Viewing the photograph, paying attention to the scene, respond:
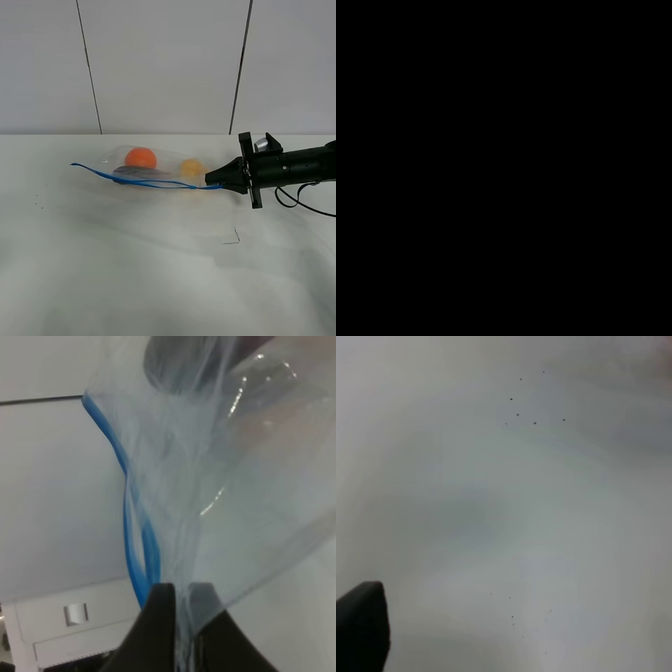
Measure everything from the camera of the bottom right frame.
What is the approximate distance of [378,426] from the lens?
17.51 inches

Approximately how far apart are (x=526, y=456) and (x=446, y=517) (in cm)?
11.7

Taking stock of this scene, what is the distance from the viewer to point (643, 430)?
41.4cm

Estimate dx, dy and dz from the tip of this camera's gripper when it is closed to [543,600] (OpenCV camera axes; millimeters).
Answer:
(29, 61, 228)

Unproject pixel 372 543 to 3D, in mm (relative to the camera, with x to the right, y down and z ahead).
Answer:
(-142, 43, 386)

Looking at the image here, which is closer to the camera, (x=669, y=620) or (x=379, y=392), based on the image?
(x=669, y=620)

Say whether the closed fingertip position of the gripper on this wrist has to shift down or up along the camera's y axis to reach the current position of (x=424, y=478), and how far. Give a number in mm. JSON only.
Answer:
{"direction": "up", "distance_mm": 64}

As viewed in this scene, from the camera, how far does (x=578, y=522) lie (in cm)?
37.6

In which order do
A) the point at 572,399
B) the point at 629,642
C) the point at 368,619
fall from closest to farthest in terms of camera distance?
the point at 368,619 → the point at 629,642 → the point at 572,399

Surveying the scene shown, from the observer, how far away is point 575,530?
0.373 metres

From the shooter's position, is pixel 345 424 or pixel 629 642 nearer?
pixel 629 642

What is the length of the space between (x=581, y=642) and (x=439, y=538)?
17.8cm

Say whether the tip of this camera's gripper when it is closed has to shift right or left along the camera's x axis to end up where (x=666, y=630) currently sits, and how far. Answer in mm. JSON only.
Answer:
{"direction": "right", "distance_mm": 140}

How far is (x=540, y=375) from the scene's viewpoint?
0.458 meters

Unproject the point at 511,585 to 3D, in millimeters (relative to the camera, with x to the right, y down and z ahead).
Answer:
(8, 83, 355)

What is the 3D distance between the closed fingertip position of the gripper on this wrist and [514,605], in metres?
0.238

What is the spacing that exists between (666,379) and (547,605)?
323 millimetres

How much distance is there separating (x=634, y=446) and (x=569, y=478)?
89mm

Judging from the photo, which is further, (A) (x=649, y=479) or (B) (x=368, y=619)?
(A) (x=649, y=479)

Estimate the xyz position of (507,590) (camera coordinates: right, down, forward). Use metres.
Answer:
(0.003, 0.088, 0.353)

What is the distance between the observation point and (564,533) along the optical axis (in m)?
0.373

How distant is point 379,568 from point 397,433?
16.8cm

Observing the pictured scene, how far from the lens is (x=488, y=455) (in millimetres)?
417

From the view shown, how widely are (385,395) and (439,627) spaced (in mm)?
306

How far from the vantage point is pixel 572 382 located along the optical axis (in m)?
0.449

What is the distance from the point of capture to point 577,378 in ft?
1.480

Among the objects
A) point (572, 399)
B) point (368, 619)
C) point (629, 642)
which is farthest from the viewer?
point (572, 399)
